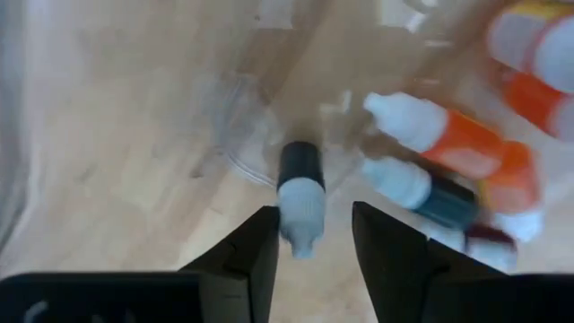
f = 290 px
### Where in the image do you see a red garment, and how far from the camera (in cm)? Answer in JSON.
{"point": null, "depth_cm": null}

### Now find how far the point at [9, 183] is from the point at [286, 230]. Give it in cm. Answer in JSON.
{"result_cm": 17.3}

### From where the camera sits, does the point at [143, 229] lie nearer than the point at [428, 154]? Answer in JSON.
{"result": false}

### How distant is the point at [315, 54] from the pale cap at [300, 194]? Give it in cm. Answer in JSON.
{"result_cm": 5.2}

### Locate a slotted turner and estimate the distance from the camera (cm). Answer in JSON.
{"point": null, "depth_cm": null}

